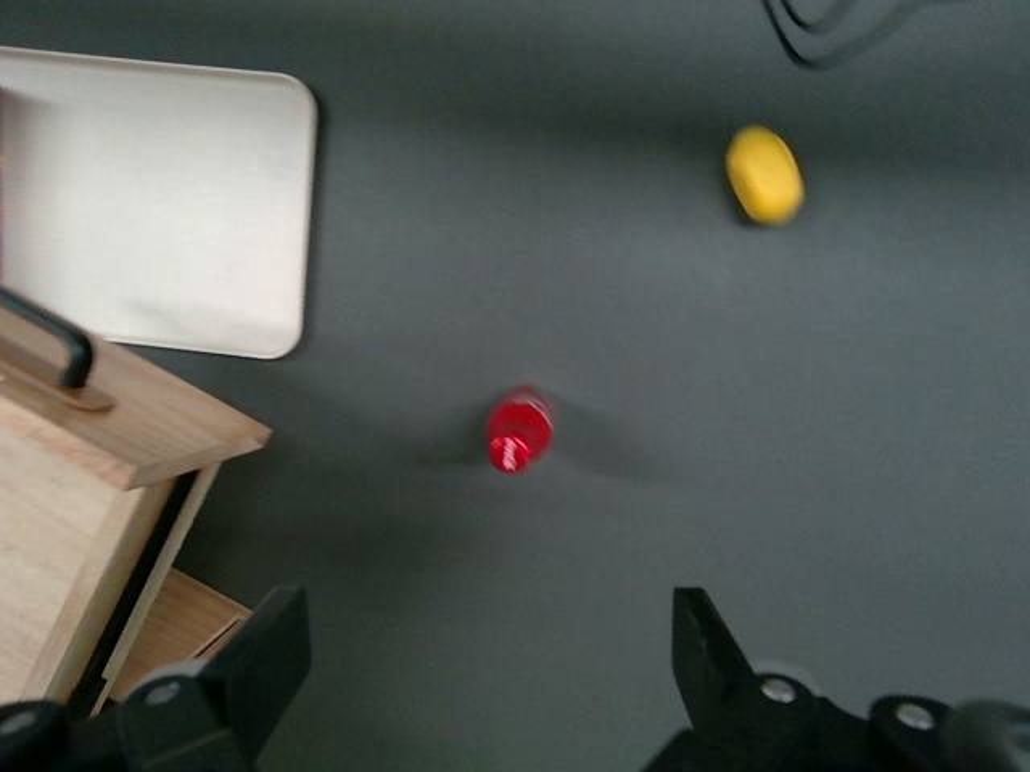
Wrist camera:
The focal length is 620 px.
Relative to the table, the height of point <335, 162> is 0 centimeters.
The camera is 60 centimeters above the table.
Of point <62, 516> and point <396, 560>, point <396, 560> is lower.
